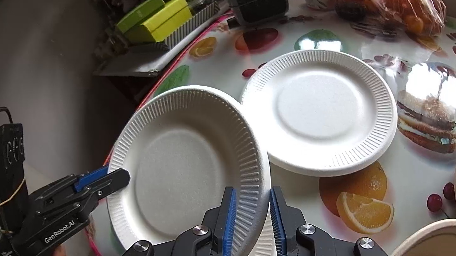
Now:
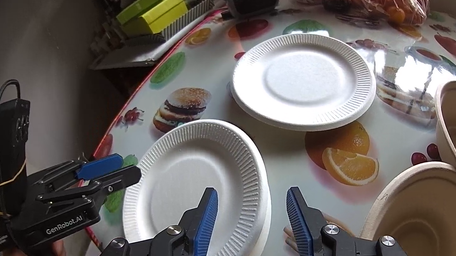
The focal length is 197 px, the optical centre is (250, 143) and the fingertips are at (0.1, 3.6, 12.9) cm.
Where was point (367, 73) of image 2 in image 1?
[388, 102]
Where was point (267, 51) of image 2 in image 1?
[278, 72]
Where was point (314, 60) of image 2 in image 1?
[330, 83]
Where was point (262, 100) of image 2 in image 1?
[275, 136]
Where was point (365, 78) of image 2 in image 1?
[386, 108]
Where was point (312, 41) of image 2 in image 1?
[328, 59]
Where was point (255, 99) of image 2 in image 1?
[266, 135]
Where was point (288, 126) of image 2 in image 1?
[303, 171]
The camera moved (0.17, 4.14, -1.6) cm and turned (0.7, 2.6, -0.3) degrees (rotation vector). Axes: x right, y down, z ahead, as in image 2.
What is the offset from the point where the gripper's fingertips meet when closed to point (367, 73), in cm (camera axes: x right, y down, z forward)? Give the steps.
Same point in image 1: (388, 102)
Lens distortion: too large to triangulate
Depth ≈ 19.4 cm
Right of the camera ≈ 14.0 cm
Down from the camera ≈ -8.3 cm
Offset = (right, down, depth) - fingertips = (14.0, -8.3, 19.4) - (0.1, 3.6, 12.9) = (13.9, -11.9, 6.5) cm
If I closed now, would that point be between the fingertips? no
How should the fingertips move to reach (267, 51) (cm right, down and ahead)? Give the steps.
Same point in image 1: (278, 72)
Lens distortion: too large to triangulate
Depth ≈ 25.6 cm
Right of the camera ≈ 2.4 cm
Down from the camera ≈ -12.9 cm
Offset = (right, down, depth) - fingertips = (2.4, -12.9, 25.6) - (0.1, 3.6, 12.9) = (2.3, -16.5, 12.7) cm
If I closed now, would that point be between the fingertips? no
